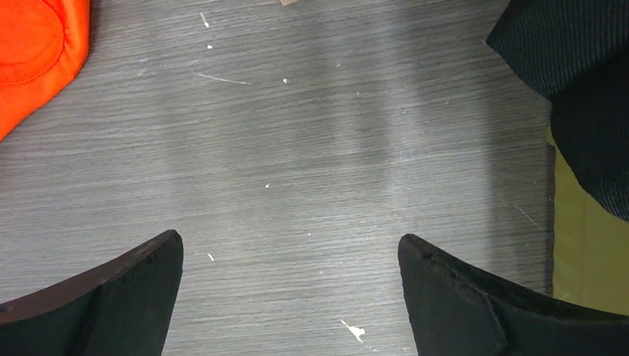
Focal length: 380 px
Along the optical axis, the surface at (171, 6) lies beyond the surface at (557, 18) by 0.146 metres.
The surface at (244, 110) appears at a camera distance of 0.260 metres.
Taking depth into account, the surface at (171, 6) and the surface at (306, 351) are 0.267 metres apart.
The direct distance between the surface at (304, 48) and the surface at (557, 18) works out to 0.170 metres.
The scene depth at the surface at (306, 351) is 0.289 metres.
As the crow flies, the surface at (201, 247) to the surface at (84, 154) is 0.110 metres.
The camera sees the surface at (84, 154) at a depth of 0.270 metres.
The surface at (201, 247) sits 0.279 metres from the camera.
